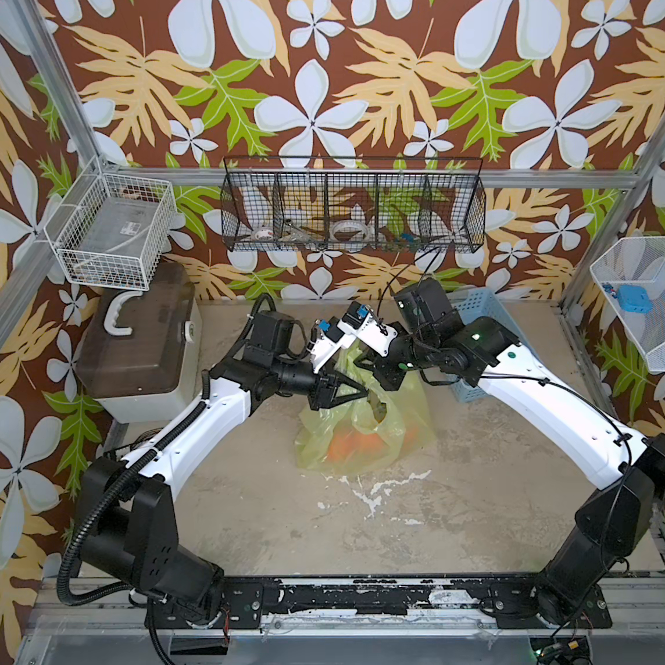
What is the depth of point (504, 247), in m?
1.124
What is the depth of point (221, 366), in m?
0.637
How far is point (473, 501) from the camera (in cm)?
87.5
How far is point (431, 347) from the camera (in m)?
0.605
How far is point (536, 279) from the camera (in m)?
1.196
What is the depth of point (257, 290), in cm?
124.3
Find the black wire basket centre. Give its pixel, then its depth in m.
(328, 205), 0.988 m
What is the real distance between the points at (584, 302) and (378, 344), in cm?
83.8
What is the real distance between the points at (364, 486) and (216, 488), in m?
0.312
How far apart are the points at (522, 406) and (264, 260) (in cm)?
82.8
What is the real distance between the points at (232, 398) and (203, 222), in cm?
64.6
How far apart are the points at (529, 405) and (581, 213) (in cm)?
76.9
